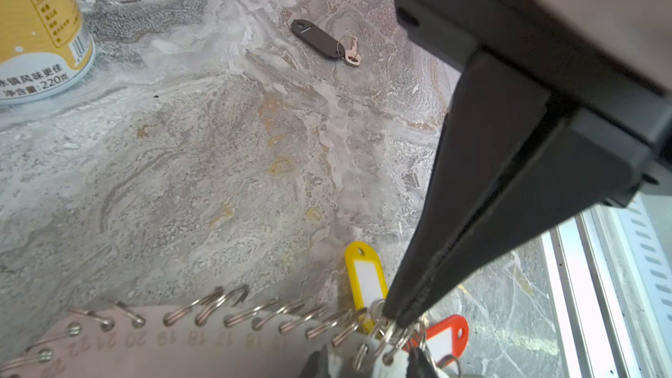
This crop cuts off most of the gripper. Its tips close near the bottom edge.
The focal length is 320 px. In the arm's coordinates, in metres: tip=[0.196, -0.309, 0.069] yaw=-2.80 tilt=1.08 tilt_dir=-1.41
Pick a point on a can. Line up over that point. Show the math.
Can: pixel (8, 44)
Where the gripper would land: (353, 370)
Offset right in the image ~ -0.156 m
Offset up in the image ~ 0.117 m
Image right, in the arm's axes = (cos(yaw), sin(yaw)) = (cos(-2.80), sin(-2.80)) = (-0.942, -0.335)
Image up, in the arm's axes = (-sin(yaw), cos(yaw)) = (0.335, -0.942)
Move = offset right * image right + offset up * image up = -0.156 * (-0.942, -0.335) + 0.117 * (0.335, -0.942) = (0.186, -0.058) m
Target = tip + move = (0.196, -0.309) + (0.186, -0.058) = (0.382, -0.367) m
Length of the move = sqrt(0.186**2 + (-0.058)**2) = 0.195 m
Lined up before the move (within 0.02 m)? 0.195 >= 0.02, so no
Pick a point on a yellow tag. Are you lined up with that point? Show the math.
Yellow tag: pixel (364, 264)
Where the gripper would land: (353, 370)
Offset right in the image ~ 0.015 m
Offset up in the image ~ 0.047 m
Image right, in the arm's axes = (cos(yaw), sin(yaw)) = (cos(-2.80), sin(-2.80)) = (-0.942, -0.335)
Image up, in the arm's axes = (-sin(yaw), cos(yaw)) = (0.335, -0.942)
Move = offset right * image right + offset up * image up = 0.015 * (-0.942, -0.335) + 0.047 * (0.335, -0.942) = (0.002, -0.049) m
Target = tip + move = (0.196, -0.309) + (0.002, -0.049) = (0.198, -0.358) m
Length of the move = sqrt(0.002**2 + (-0.049)**2) = 0.049 m
Lined up (within 0.02 m)? 0.049 >= 0.02, so no
